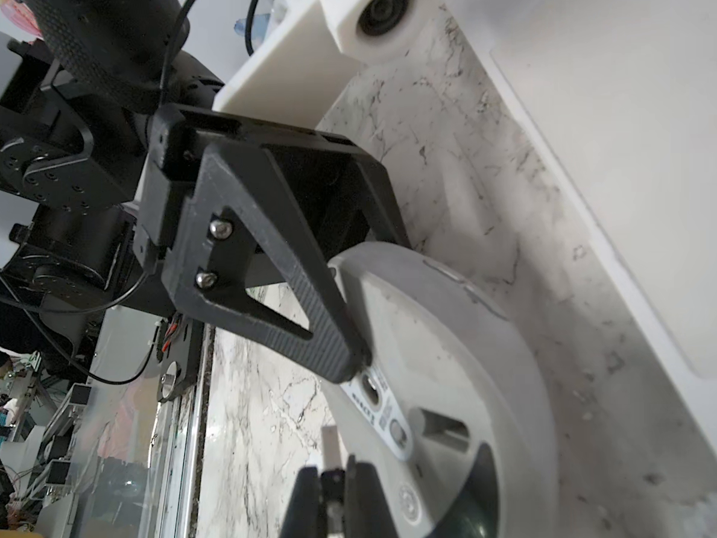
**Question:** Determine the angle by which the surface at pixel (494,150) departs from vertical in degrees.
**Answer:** 90

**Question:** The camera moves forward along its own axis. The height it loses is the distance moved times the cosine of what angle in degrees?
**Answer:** 53

